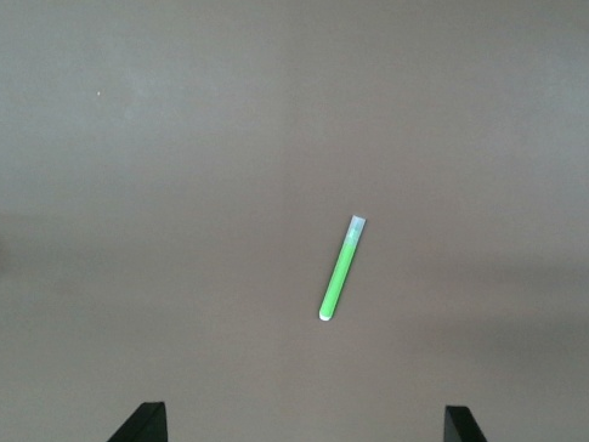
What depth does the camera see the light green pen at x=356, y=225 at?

Roughly 21.8 inches from the viewpoint.

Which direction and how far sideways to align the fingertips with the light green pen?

Roughly 1.2 inches right.

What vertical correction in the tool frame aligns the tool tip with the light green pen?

The light green pen is 1.5 inches up.

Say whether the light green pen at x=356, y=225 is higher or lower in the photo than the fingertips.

In the photo, the light green pen at x=356, y=225 appears higher than the fingertips.

